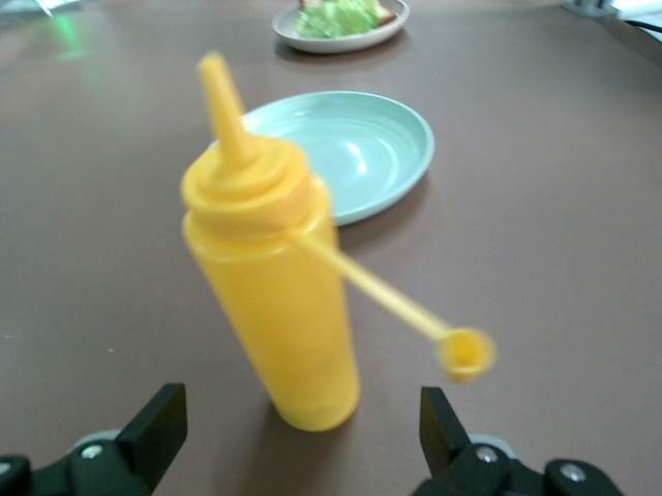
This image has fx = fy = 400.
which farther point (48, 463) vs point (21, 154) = Point (21, 154)
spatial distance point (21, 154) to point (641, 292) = 60.1 cm
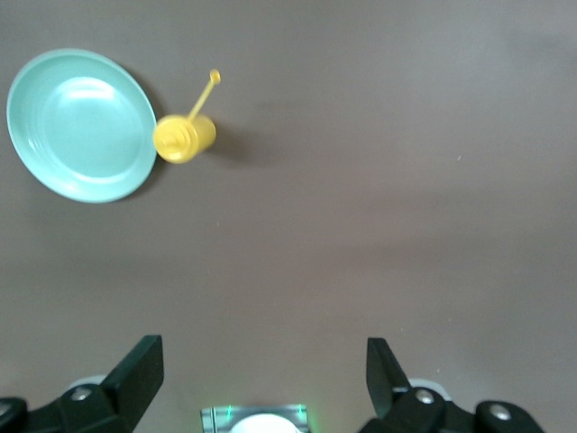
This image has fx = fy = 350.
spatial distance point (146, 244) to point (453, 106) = 50.7 cm
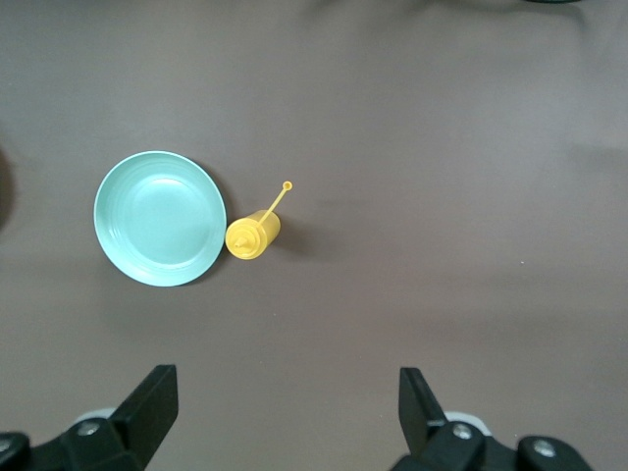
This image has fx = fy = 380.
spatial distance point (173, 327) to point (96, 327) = 12.7 cm
